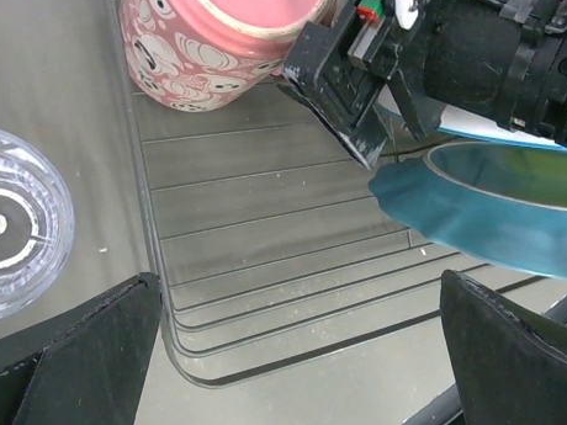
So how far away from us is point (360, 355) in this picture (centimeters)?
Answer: Around 37.4 cm.
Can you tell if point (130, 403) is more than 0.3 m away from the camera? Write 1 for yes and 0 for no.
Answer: 0
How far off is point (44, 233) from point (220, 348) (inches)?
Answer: It's about 5.2 in.
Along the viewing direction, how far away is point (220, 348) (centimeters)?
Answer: Somewhere near 32.8 cm.
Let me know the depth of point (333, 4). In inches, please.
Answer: About 8.5 in from the camera.
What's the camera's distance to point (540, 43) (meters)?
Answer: 0.166 m or so.
